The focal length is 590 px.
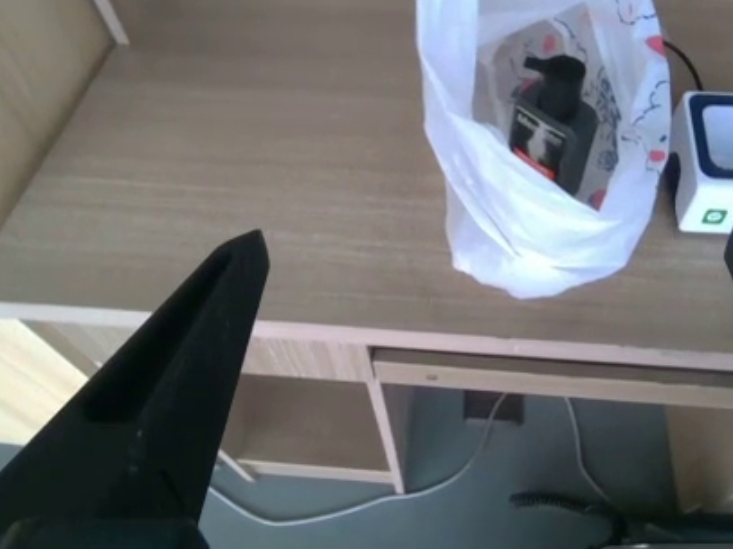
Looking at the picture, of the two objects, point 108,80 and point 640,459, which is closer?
point 108,80

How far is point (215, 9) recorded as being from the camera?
0.68m

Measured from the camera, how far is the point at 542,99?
1.371 feet

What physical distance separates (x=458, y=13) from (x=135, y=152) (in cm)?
31.7

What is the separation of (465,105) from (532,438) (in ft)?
2.64

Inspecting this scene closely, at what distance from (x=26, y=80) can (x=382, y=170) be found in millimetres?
319

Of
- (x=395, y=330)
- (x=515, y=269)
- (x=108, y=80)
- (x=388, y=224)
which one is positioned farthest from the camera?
(x=108, y=80)

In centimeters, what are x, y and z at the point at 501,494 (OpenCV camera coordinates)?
(22.5, 37.2, 99.9)

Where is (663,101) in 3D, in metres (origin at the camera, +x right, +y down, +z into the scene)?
(0.208, -0.122, 0.403)

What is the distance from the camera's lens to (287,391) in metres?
1.03

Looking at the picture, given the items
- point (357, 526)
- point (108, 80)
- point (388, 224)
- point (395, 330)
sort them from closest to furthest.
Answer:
point (395, 330) < point (388, 224) < point (108, 80) < point (357, 526)

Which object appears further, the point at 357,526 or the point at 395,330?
the point at 357,526

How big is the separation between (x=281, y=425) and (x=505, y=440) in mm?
387

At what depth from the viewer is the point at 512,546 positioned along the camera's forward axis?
954 mm

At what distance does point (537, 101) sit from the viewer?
42.8cm

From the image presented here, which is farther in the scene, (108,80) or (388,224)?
(108,80)

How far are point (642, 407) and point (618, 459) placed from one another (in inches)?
4.42

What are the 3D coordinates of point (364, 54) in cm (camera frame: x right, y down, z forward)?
(-0.3, -22.5, 61.9)

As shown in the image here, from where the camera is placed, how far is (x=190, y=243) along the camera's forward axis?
497 mm

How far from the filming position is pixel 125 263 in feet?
1.61

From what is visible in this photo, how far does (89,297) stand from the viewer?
47.7 centimetres

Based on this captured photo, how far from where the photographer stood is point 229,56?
2.066 feet

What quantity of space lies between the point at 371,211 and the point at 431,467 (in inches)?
26.27
